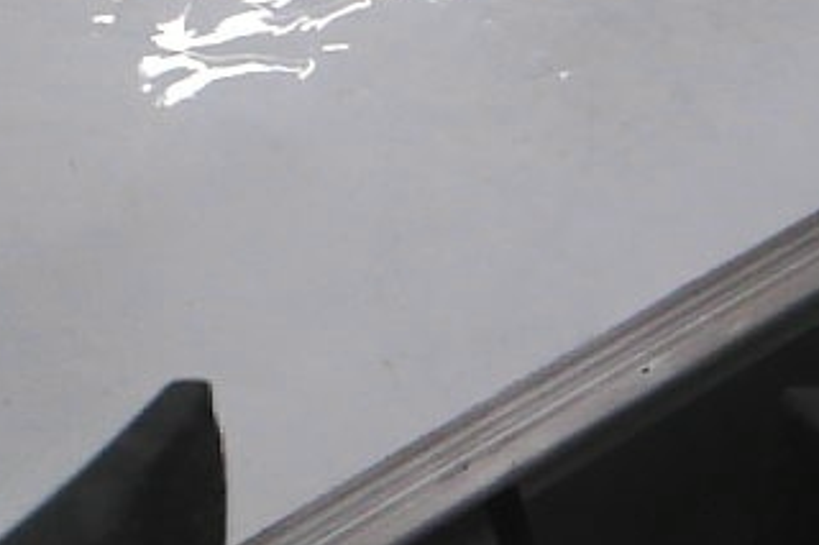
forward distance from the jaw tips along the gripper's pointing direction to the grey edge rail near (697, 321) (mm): 175
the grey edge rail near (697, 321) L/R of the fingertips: right
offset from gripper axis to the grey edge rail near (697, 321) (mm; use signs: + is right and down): (53, 84)
